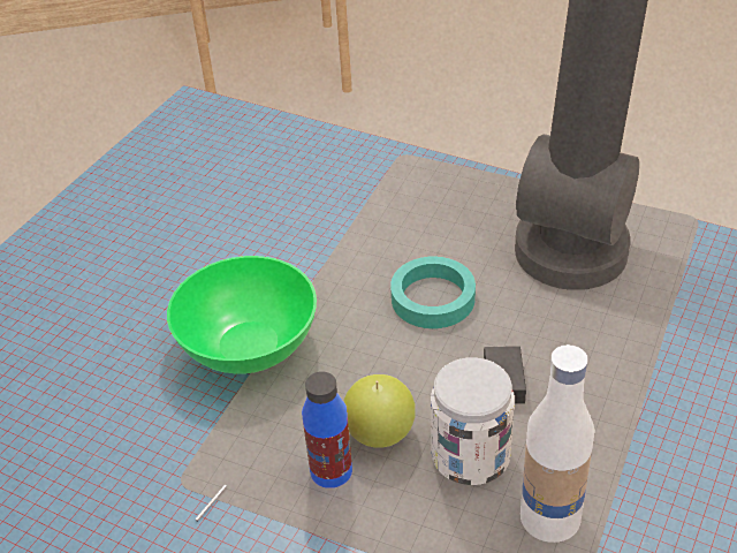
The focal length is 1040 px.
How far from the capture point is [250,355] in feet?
3.979

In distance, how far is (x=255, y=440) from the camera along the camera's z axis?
3.691 feet

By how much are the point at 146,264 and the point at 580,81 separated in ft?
1.946

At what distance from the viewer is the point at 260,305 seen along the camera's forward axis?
1260 mm

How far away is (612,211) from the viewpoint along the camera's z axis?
1.184m

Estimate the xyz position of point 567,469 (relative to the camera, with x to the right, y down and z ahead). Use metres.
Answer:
(0.179, 0.174, 0.936)

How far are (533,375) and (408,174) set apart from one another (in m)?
0.404

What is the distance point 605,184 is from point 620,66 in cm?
13.8

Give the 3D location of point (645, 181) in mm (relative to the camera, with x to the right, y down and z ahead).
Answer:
(692, -237, 2596)

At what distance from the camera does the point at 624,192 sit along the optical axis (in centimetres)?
121.0

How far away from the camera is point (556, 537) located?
3.309ft

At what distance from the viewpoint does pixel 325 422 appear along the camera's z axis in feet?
3.302

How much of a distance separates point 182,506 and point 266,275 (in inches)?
12.16

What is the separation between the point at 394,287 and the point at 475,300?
10.0cm

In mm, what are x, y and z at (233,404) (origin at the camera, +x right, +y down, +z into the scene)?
(-151, 143, 1164)

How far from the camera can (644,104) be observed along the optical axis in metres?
2.846

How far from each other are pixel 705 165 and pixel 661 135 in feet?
0.524

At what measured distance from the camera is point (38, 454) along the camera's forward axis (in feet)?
3.695
